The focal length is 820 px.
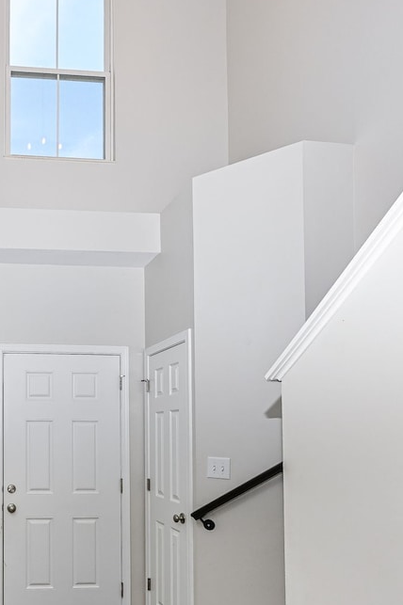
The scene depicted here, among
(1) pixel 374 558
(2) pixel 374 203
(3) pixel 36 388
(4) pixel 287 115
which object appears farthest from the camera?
(3) pixel 36 388

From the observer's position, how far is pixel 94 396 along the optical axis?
582 cm

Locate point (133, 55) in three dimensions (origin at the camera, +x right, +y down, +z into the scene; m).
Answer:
(-0.50, -1.78, 5.98)

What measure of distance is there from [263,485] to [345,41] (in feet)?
7.44

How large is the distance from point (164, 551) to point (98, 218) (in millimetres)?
2251

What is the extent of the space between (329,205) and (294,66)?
3.45ft

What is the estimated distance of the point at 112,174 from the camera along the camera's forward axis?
5.83 meters

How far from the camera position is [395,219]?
6.61 ft

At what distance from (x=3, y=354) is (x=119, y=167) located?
1560 mm

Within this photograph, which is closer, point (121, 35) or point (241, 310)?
point (241, 310)

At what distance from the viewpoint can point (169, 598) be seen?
4960mm

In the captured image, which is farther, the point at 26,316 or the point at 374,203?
the point at 26,316

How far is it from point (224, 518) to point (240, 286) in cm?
123

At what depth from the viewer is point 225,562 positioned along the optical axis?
4.26m

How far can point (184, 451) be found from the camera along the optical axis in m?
4.65

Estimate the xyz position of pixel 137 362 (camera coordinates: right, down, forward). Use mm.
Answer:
(-459, 436, 5888)

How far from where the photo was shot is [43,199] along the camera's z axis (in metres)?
5.72

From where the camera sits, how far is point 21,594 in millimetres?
5520

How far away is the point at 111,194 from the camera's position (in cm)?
581

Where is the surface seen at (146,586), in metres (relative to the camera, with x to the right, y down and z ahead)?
(-0.38, 1.98, 5.61)

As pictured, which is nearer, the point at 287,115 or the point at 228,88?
the point at 287,115

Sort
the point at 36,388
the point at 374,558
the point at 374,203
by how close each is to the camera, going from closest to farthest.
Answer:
1. the point at 374,558
2. the point at 374,203
3. the point at 36,388

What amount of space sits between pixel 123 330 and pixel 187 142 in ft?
4.74
